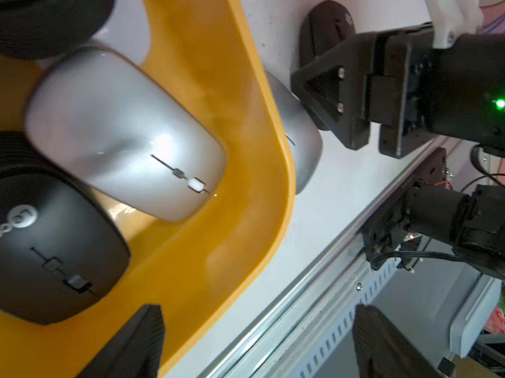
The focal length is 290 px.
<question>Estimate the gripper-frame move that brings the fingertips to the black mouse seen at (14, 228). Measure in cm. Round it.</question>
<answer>The fingertips need to go 10 cm left, 1 cm up and 3 cm forward.</answer>
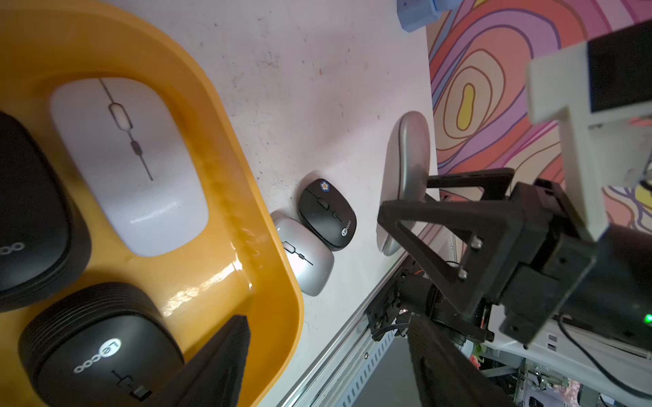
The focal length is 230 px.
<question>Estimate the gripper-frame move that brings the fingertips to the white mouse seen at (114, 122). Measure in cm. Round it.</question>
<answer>The fingertips need to go 12 cm left, 7 cm up and 8 cm forward.</answer>
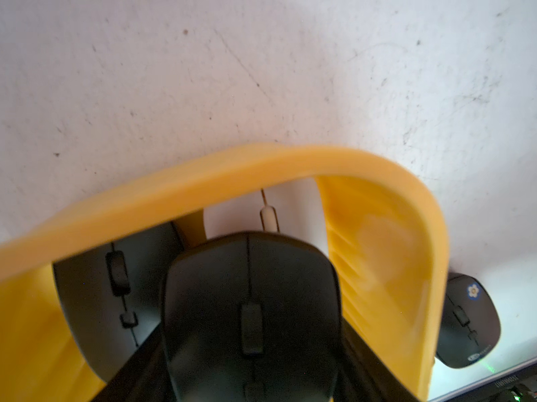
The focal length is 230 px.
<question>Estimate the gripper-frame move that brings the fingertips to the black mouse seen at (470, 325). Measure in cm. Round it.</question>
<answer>The fingertips need to go 16 cm right, 7 cm down and 5 cm forward.</answer>
